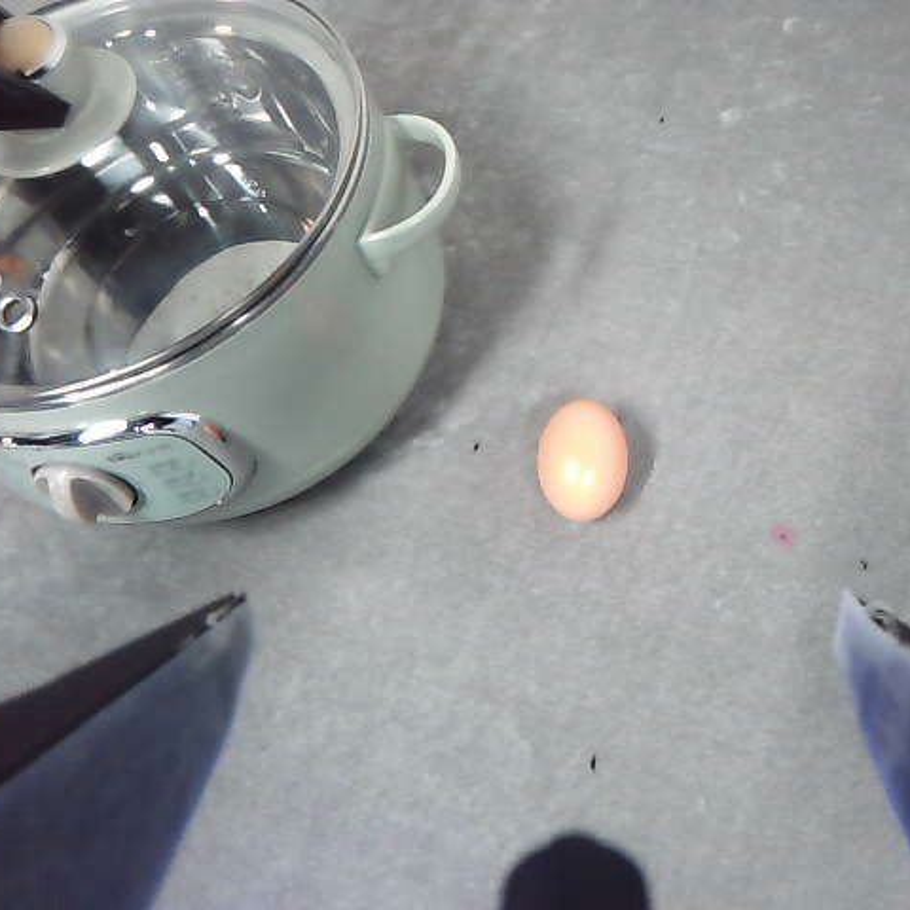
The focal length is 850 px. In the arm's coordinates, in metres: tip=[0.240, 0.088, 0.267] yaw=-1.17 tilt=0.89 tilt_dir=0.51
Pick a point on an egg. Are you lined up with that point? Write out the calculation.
Egg: at (581, 450)
Where the gripper would land if lowered straight down: (635, 818)
Gap right in the image ≈ -0.018 m
Gap up in the image ≈ 0.149 m
Image right, in the arm's axes = (cos(yaw), sin(yaw)) = (cos(-1.17), sin(-1.17)) = (0.390, -0.921)
Image up, in the arm's axes = (-sin(yaw), cos(yaw)) = (0.921, 0.390)
Move = gap right * image right + gap up * image up = -0.018 * (0.390, -0.921) + 0.149 * (0.921, 0.390) = (0.130, 0.075) m
Target = tip + move = (0.240, 0.088) + (0.130, 0.075) = (0.370, 0.163) m
Distance to move = sqrt(0.130^2 + 0.075^2) = 0.150 m
Lined up (within 0.02 m)? 0.150 >= 0.02, so no
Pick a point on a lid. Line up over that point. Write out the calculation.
Lid: at (118, 237)
Where the gripper would land if lowered straight down: (635, 818)
Gap right in the image ≈ -0.259 m
Gap up in the image ≈ 0.275 m
Image right, in the arm's axes = (cos(yaw), sin(yaw)) = (cos(-1.17), sin(-1.17)) = (0.390, -0.921)
Image up, in the arm's axes = (-sin(yaw), cos(yaw)) = (0.921, 0.390)
Move = gap right * image right + gap up * image up = -0.259 * (0.390, -0.921) + 0.275 * (0.921, 0.390) = (0.152, 0.346) m
Target = tip + move = (0.240, 0.088) + (0.152, 0.346) = (0.392, 0.434) m
Distance to move = sqrt(0.152^2 + 0.346^2) = 0.378 m
Lined up already (within 0.02 m)? 0.378 >= 0.02, so no
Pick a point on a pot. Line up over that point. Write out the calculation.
Pot: at (194, 275)
Where the gripper would land if lowered straight down: (635, 818)
Gap right in the image ≈ -0.236 m
Gap up in the image ≈ 0.278 m
Image right, in the arm's axes = (cos(yaw), sin(yaw)) = (cos(-1.17), sin(-1.17)) = (0.390, -0.921)
Image up, in the arm's axes = (-sin(yaw), cos(yaw)) = (0.921, 0.390)
Move = gap right * image right + gap up * image up = -0.236 * (0.390, -0.921) + 0.278 * (0.921, 0.390) = (0.164, 0.326) m
Target = tip + move = (0.240, 0.088) + (0.164, 0.326) = (0.404, 0.414) m
Distance to move = sqrt(0.164^2 + 0.326^2) = 0.365 m
Lined up already (within 0.02 m)? 0.365 >= 0.02, so no
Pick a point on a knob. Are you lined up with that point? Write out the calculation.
Knob: at (84, 493)
Where the gripper would land if lowered straight down: (635, 818)
Gap right in the image ≈ -0.218 m
Gap up in the image ≈ 0.114 m
Image right, in the arm's axes = (cos(yaw), sin(yaw)) = (cos(-1.17), sin(-1.17)) = (0.390, -0.921)
Image up, in the arm's axes = (-sin(yaw), cos(yaw)) = (0.921, 0.390)
Move = gap right * image right + gap up * image up = -0.218 * (0.390, -0.921) + 0.114 * (0.921, 0.390) = (0.020, 0.245) m
Target = tip + move = (0.240, 0.088) + (0.020, 0.245) = (0.260, 0.333) m
Distance to move = sqrt(0.020^2 + 0.245^2) = 0.246 m
Lined up (within 0.02 m)? 0.246 >= 0.02, so no
